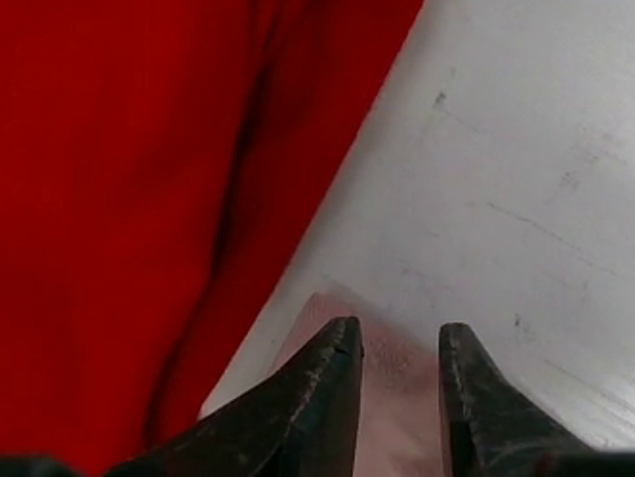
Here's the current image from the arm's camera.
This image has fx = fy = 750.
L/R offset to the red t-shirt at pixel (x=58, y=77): 3 in left
